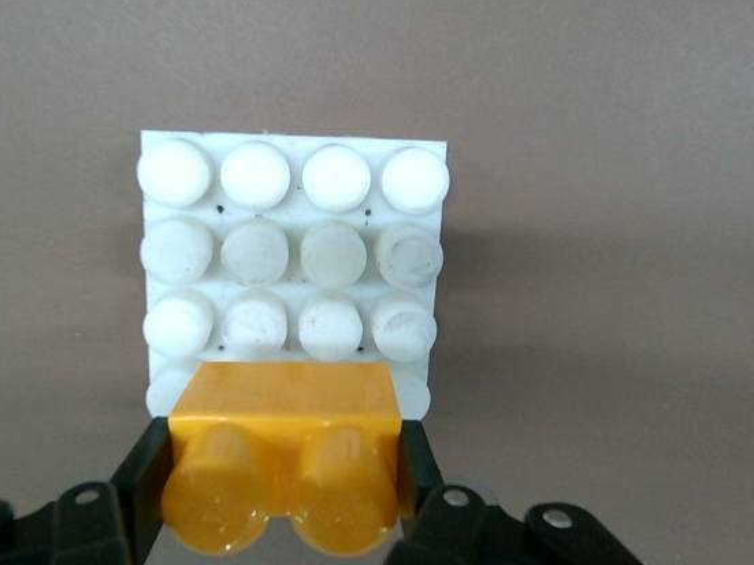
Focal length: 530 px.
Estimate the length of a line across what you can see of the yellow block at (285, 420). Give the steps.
True size ~ 4.6 cm
Opposite edges: (285, 363), (285, 516)
Size in pixels = 516 - 363 = 153 px
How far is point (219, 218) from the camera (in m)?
0.224
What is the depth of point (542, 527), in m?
0.101
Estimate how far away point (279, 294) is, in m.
0.233
